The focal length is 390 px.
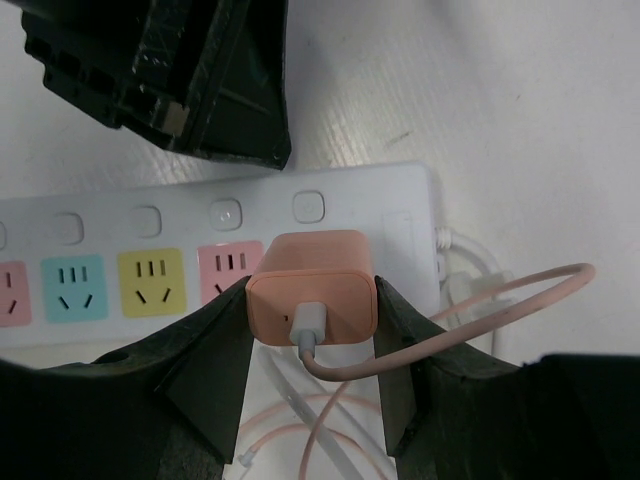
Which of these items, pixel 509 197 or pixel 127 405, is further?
pixel 509 197

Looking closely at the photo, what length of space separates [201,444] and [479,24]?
0.239m

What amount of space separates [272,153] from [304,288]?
85mm

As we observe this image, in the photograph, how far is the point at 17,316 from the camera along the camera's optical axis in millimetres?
205

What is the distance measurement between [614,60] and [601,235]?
0.317 ft

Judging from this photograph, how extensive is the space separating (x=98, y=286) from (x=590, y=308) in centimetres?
26.8

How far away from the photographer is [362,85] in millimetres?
221

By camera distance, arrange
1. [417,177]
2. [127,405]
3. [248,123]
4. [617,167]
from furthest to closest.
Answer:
[617,167] → [417,177] → [248,123] → [127,405]

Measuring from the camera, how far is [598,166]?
21.7 cm

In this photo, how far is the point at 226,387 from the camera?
10.3cm

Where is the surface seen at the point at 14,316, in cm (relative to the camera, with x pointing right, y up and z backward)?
(-16.6, -4.2, -20.5)

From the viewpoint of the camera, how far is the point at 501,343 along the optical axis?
0.223 meters

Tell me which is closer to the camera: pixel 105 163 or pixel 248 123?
pixel 248 123

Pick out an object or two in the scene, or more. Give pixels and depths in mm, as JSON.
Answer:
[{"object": "salmon charger plug", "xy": [312, 265], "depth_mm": 128}, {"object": "white power strip", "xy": [350, 205], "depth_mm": 194}]

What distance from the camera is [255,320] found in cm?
12.8

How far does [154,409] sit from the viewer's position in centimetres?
6.2

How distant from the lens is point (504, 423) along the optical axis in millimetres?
43

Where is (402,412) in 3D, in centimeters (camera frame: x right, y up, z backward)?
(1.6, -3.7, -8.3)
